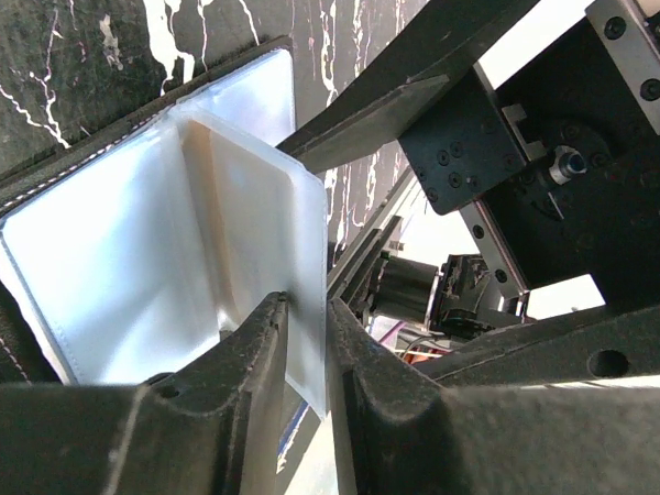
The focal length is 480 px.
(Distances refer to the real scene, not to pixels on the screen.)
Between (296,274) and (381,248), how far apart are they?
0.354 m

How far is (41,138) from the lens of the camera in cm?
10.7

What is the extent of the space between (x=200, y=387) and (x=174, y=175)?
0.090 meters

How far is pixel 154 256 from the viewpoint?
0.147 m

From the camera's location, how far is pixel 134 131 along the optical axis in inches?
5.16

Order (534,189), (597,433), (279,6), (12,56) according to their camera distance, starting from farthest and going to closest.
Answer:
(279,6)
(534,189)
(12,56)
(597,433)

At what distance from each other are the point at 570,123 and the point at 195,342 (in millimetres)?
152

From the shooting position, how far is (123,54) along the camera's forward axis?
0.124 meters

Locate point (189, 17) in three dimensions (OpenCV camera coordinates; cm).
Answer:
(-4.4, -7.2, 14.6)

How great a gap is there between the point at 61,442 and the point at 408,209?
1.991 ft

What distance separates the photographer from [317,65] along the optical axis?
24.9cm

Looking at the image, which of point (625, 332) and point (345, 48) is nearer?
point (625, 332)

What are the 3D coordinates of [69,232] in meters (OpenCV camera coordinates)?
(-0.065, -0.004, 0.115)

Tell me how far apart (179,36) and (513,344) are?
0.137 m

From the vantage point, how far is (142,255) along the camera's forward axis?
0.142 meters

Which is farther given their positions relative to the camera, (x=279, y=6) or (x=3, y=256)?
(x=279, y=6)

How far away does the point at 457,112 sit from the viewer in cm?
17.2

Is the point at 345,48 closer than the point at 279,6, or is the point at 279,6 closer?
the point at 279,6

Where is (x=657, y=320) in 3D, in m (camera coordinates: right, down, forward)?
(0.084, 0.019, 0.124)

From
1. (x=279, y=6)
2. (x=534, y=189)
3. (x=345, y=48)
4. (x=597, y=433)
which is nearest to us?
(x=597, y=433)

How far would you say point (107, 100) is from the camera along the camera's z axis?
123 millimetres

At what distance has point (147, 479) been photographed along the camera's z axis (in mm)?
38

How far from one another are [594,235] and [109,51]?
5.85 inches
